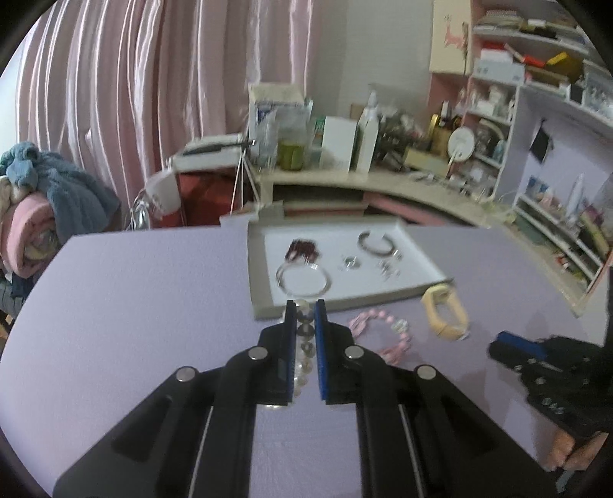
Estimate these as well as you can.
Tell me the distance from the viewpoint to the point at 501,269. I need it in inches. 15.2 inches or so.
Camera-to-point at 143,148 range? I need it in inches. 29.0 inches or so.
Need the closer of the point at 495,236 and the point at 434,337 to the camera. That would be the point at 434,337.
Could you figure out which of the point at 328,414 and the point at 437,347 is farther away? Probably the point at 437,347.
